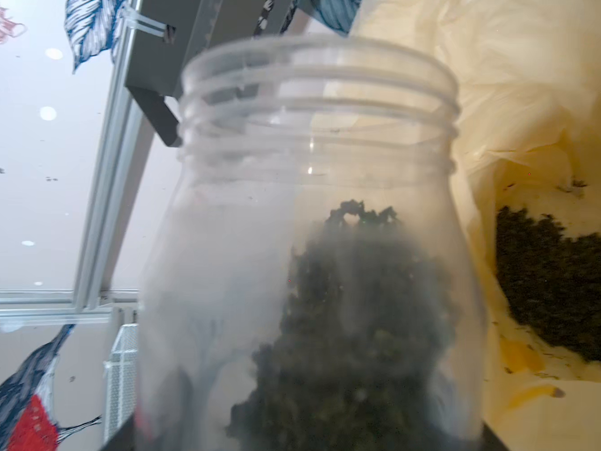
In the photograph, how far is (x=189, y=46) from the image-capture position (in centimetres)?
32.2

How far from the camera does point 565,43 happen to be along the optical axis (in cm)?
18.7

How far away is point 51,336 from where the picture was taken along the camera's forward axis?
497 millimetres

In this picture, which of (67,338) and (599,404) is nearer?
(599,404)

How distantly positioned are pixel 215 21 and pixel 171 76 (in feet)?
0.50

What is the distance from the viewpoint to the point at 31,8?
29.1cm

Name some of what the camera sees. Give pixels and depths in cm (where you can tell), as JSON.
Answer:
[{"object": "open jar", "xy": [311, 170]}, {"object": "yellowish liner", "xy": [539, 65], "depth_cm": 20.6}, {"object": "tea leaves", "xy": [353, 342]}]

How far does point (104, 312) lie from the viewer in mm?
548

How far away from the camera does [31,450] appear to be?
1.327 ft

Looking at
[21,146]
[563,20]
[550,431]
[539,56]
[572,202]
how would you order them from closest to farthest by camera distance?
[550,431], [563,20], [539,56], [572,202], [21,146]

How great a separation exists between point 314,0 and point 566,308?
0.44m

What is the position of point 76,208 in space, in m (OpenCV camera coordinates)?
(-0.334, -0.024, 0.438)

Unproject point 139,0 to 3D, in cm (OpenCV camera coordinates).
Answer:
(-15.2, -19.8, 27.0)

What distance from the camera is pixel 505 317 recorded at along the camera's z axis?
0.34 m

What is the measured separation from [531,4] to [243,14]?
0.18 m

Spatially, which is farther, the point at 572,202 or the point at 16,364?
the point at 16,364

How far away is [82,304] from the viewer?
1.655ft

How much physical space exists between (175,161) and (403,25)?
0.37m
